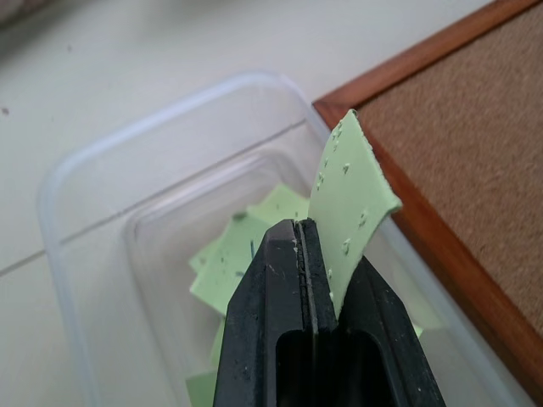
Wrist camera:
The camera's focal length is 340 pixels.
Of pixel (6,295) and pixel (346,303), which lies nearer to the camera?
pixel (346,303)
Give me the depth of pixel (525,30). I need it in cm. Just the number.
24.6
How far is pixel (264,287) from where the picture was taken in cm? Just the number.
6.7
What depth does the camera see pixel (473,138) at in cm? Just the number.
21.7
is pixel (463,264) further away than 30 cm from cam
nope
